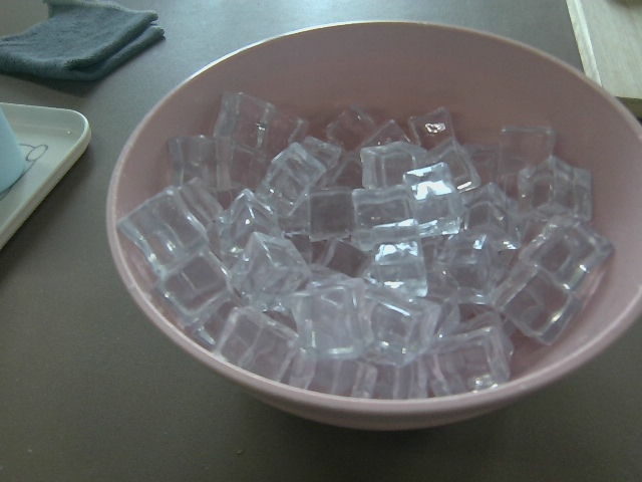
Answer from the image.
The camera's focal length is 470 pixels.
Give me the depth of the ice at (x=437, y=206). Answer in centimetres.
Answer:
Maybe 19.8 centimetres.
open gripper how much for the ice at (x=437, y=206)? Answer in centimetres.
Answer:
Probably around 2.1 centimetres.
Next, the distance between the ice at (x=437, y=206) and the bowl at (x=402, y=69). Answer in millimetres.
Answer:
Just about 95 millimetres.
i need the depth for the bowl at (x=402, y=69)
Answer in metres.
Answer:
The bowl at (x=402, y=69) sits about 0.252 metres away.
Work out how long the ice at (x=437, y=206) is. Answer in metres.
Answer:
It's 0.031 metres long.
